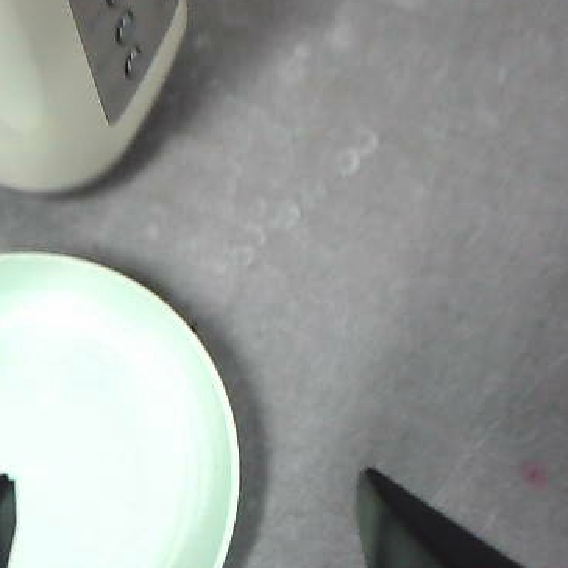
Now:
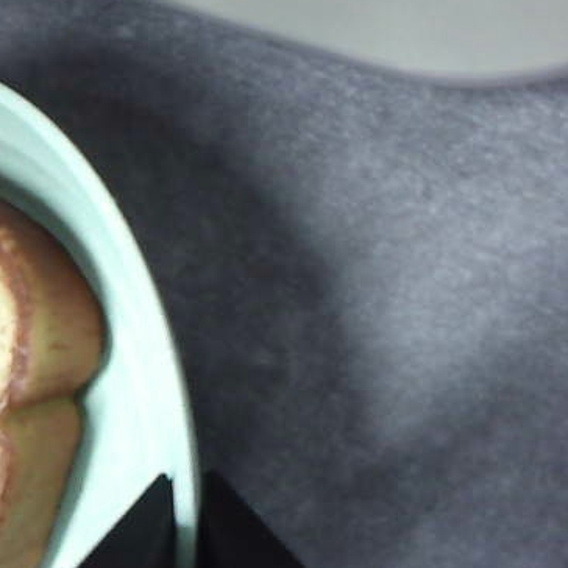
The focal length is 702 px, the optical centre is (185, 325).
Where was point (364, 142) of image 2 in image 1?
[22, 218]
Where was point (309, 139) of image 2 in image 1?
[0, 218]
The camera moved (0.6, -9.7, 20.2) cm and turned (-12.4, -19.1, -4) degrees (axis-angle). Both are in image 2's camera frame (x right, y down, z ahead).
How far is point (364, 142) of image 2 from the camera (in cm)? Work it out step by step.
Match in image 1: (22, 218)
Lens distortion: small
Without the rotation = (22, 218) rotated by (12.4, 19.1, 4) degrees = (271, 54)
Disparity in x = 271 - 364 = -93 px
Pixels from centre = 271 - 185 = 86 px
Depth = (focal length · move right - pixels from centre · move ahead) / disparity = (702 · 0.6 - 86 · 20.2) / (-93) = (421.2 - 1737.2) / (-93) = -1316 / (-93) = 14.2 cm
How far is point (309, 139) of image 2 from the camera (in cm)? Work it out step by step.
Match in image 1: (0, 218)
Lens distortion: small
Without the rotation = (0, 218) rotated by (12.4, 19.1, 4) degrees = (249, 54)
Disparity in y = 54 - 139 = -85 px
Pixels from centre = 54 - 325 = -271 px
Depth = (focal length · move down - pixels from centre · move ahead) / disparity = (702 · (-9.7) - (-271) · 20.2) / (-85) = (-6809.4 - (-5474.2)) / (-85) = -1335.2 / (-85) = 15.7 cm
